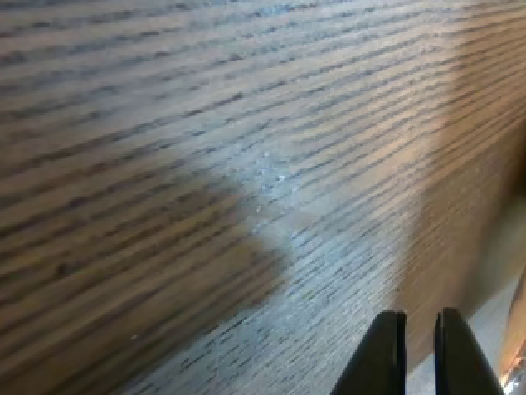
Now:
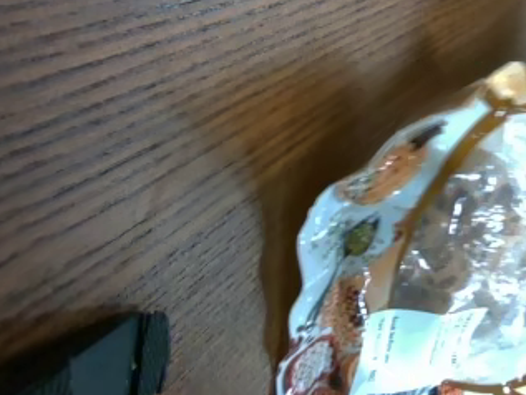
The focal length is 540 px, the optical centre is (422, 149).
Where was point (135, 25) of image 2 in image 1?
[494, 10]
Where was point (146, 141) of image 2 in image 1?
[475, 87]
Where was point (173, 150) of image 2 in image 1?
[480, 97]
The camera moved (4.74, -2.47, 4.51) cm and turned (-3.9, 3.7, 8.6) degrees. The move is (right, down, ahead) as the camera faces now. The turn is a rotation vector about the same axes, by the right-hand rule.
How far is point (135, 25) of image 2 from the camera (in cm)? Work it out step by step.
Match in image 1: (494, 10)
Lens distortion: small
Without the rotation = (494, 10) rotated by (3.9, -3.7, -8.6) degrees = (435, -36)
Shift in x = 435 - 135 = 300 px
Pixels from centre = 435 - 422 = 13 px
Depth = (focal length * move right - pixels from centre * move ahead) / shift = (540 * 4.74 - 13 * 4.51) / 300 = (2559.6 - 58.63) / 300 = 2500.97 / 300 = 8.3 cm
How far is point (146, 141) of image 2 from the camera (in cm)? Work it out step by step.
Match in image 1: (475, 87)
Lens distortion: small
Without the rotation = (475, 87) rotated by (3.9, -3.7, -8.6) degrees = (428, 45)
Shift in x = 428 - 146 = 282 px
Pixels from centre = 428 - 422 = 6 px
Depth = (focal length * move right - pixels from centre * move ahead) / shift = (540 * 4.74 - 6 * 4.51) / 282 = (2559.6 - 27.06) / 282 = 2532.54 / 282 = 9.0 cm
